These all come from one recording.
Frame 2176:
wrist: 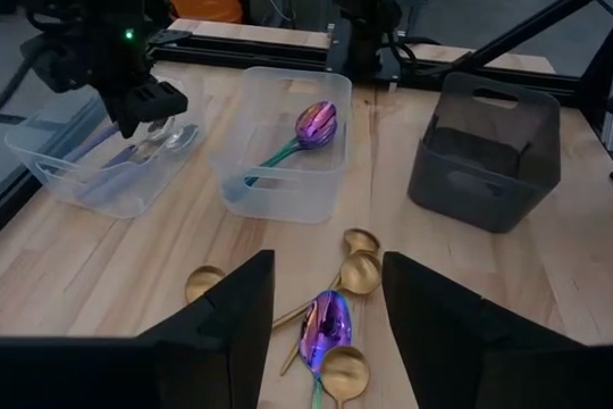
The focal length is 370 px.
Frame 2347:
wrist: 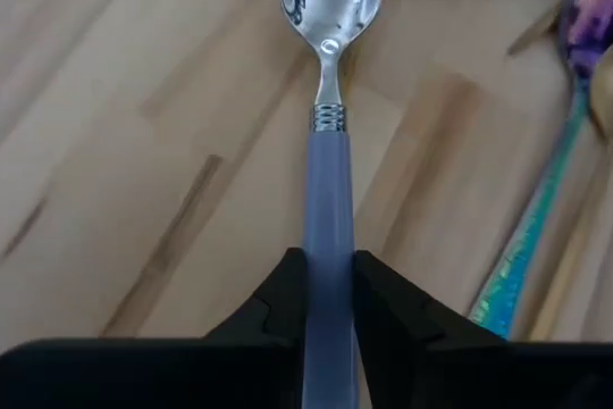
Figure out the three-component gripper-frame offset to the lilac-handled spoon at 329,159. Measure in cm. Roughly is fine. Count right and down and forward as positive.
[+0, -3, +2]
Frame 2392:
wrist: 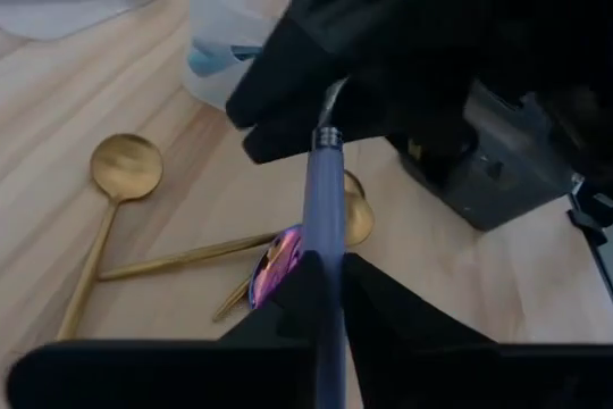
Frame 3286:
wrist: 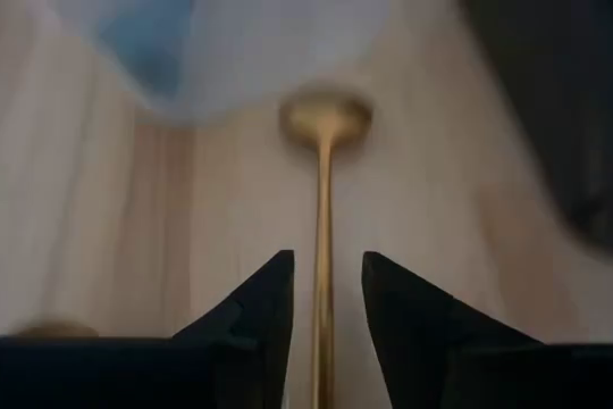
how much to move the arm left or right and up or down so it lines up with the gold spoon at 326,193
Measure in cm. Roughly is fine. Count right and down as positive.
[+0, -1]
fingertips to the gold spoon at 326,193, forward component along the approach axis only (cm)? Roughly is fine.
5
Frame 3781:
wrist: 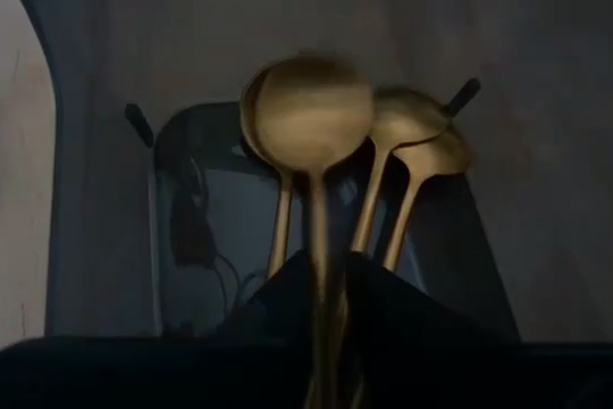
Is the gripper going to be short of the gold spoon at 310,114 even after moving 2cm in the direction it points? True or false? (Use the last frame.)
True.
